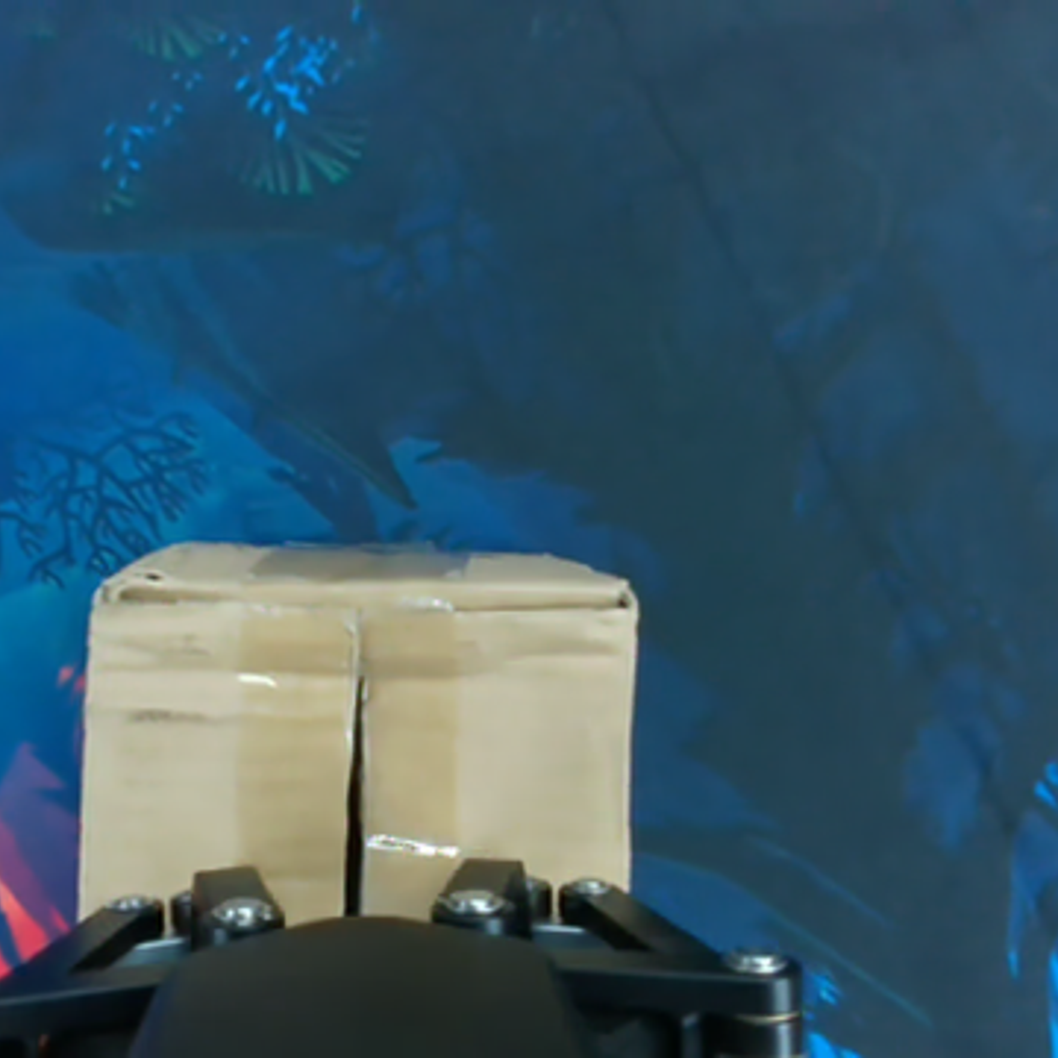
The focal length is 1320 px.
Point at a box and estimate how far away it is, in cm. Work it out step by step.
Location: (360, 703)
Edges: (87, 727), (628, 745)
Apparent span = sqrt((628 - 87)^2 + (745 - 727)^2) = 541 px
Actual span: about 9.4 cm
Depth = focal length * actual span / apparent span = 1320 * 9.4 / 541 = 22.9 cm
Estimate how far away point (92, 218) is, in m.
0.40
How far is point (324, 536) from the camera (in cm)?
40.2
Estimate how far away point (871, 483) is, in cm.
40.0
